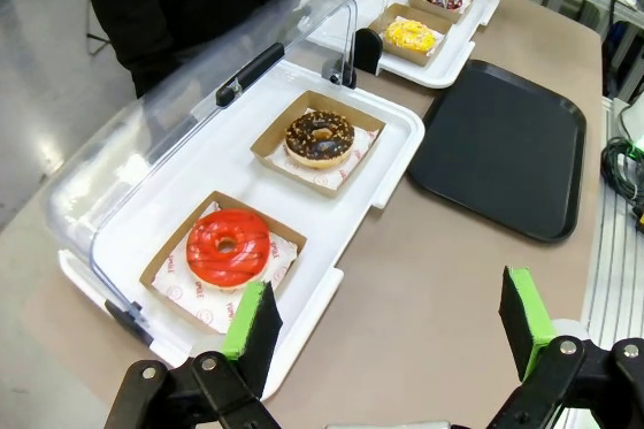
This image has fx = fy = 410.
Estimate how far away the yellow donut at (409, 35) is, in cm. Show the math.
Real span ≈ 8.9 cm
Opposite edges: (386, 28), (434, 40)
Span in the image = √((434 − 386)² + (40 − 28)²) = 49 px
Depth = focal length × real span / span in the image = 410 × 8.9 / 49 = 74.5 cm
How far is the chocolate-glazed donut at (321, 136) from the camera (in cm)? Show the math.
Real span ≈ 8.9 cm
Opposite edges: (285, 139), (353, 139)
Span in the image = 353 − 285 = 68 px
Depth = focal length × real span / span in the image = 410 × 8.9 / 68 = 53.7 cm
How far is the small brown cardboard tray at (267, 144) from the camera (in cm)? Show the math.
Real span ≈ 13.2 cm
Opposite edges: (276, 119), (363, 163)
Span in the image = √((363 − 276)² + (163 − 119)²) = 97 px
Depth = focal length × real span / span in the image = 410 × 13.2 / 97 = 55.8 cm
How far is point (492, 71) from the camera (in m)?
0.73
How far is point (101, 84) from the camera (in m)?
1.61
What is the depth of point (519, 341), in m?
0.11
